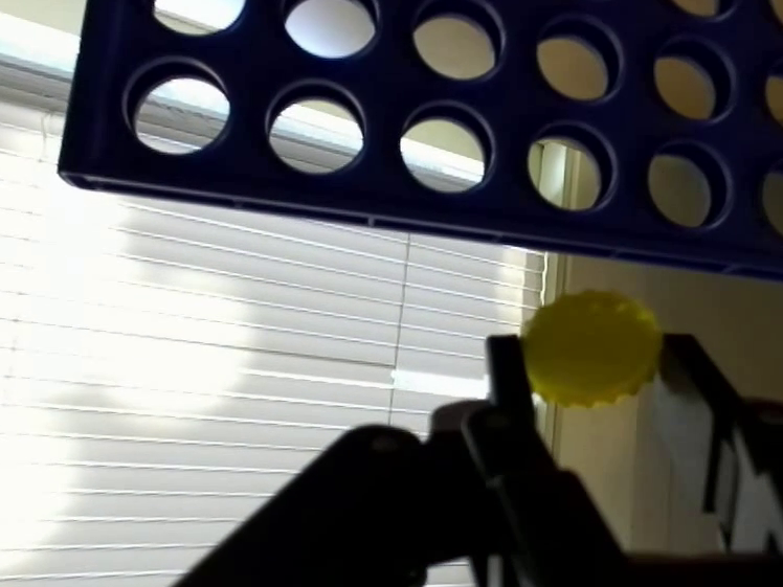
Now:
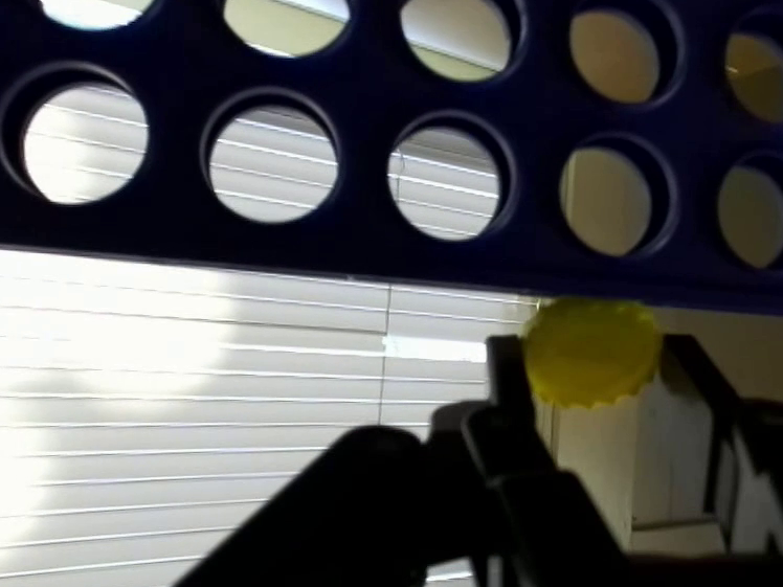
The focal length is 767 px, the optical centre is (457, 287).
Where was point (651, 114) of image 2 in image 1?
[598, 109]
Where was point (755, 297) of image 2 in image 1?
[679, 248]
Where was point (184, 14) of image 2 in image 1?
[258, 25]
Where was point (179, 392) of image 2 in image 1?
[201, 412]
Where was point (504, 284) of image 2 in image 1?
[485, 227]
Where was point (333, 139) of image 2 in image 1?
[360, 119]
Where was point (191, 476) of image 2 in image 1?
[207, 492]
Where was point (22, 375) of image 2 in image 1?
[60, 388]
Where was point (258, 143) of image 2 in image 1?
hidden
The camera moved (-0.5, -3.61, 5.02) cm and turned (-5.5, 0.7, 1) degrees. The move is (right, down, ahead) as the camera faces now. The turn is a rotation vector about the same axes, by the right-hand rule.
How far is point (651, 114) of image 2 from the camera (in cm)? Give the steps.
Same point in image 1: (598, 109)
Lens distortion: small
With the camera's turn undone = (598, 109) rotated by (5.5, -0.7, -1) degrees = (588, 27)
Disparity in y = 27 − 114 = -87 px
Pixels from centre = 27 − 287 = -260 px
Depth = (focal length × move down − pixels from centre × move ahead) ÷ disparity = (767 × (-3.61) − (-260) × 5.02) ÷ (-87) = (-2768.87 − (-1305.2)) ÷ (-87) = -1463.67 ÷ (-87) = 16.8 cm
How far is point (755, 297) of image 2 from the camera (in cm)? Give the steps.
Same point in image 1: (679, 248)
Lens distortion: small
With the camera's turn undone = (679, 248) rotated by (5.5, -0.7, -1) degrees = (670, 170)
Disparity in y = 170 − 297 = -127 px
Pixels from centre = 170 − 287 = -117 px
Depth = (focal length × move down − pixels from centre × move ahead) ÷ disparity = (767 × (-3.61) − (-117) × 5.02) ÷ (-127) = (-2768.87 − (-587.34)) ÷ (-127) = -2181.53 ÷ (-127) = 17.2 cm
